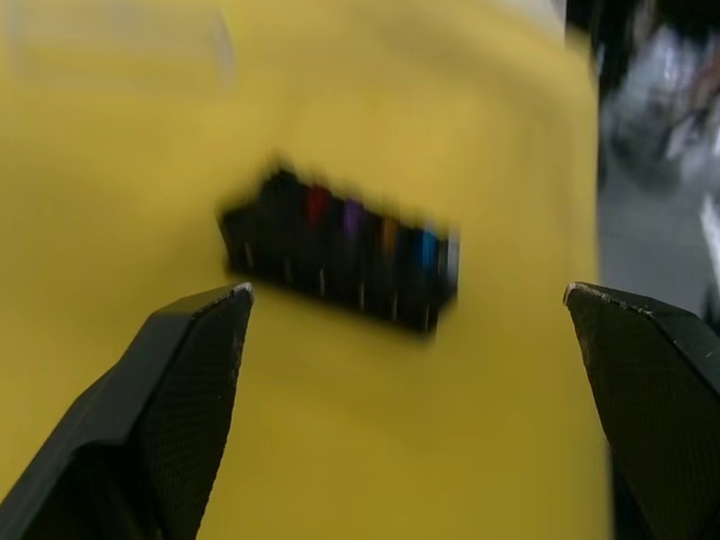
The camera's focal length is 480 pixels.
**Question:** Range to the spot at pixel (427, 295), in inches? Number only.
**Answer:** 7.8

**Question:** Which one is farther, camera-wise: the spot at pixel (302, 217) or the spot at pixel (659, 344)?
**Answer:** spot at pixel (302, 217)

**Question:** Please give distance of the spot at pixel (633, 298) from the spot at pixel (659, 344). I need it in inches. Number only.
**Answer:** 0.6

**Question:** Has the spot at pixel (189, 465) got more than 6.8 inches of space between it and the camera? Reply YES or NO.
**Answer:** NO

